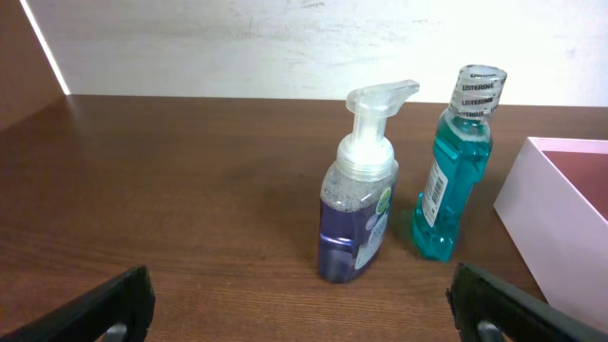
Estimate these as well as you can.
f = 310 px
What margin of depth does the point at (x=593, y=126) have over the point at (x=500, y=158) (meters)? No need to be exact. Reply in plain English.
From the camera, the point at (x=593, y=126) is more distant than the point at (x=500, y=158) by 0.07 metres.

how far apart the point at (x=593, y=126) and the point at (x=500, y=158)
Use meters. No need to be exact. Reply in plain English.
The point at (x=593, y=126) and the point at (x=500, y=158) are 0.22 metres apart.

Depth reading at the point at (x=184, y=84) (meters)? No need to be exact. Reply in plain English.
Measured from the camera, the point at (x=184, y=84) is 0.63 metres away.

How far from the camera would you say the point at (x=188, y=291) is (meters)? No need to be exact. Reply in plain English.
The distance between the lens and the point at (x=188, y=291) is 0.27 metres.

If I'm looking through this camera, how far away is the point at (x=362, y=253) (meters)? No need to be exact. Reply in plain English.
The point at (x=362, y=253) appears at a camera distance of 0.26 metres.

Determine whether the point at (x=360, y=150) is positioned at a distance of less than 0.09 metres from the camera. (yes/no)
No

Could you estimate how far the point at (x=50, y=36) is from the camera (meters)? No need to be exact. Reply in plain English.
Measured from the camera, the point at (x=50, y=36) is 0.60 metres away.

